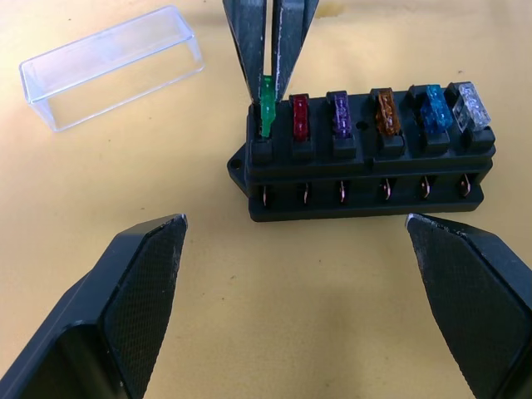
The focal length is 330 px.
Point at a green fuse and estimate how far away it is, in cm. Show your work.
Pixel: (266, 112)
Edge pixels: (268, 75), (268, 136)
Apparent span = 136 − 75 = 61 px
True span ≈ 2.2 cm
Distance from the camera = focal length × true span / apparent span = 330 × 2.2 / 61 = 11.9 cm
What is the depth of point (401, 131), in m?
0.126
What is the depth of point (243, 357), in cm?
11.4
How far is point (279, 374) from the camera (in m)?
0.111
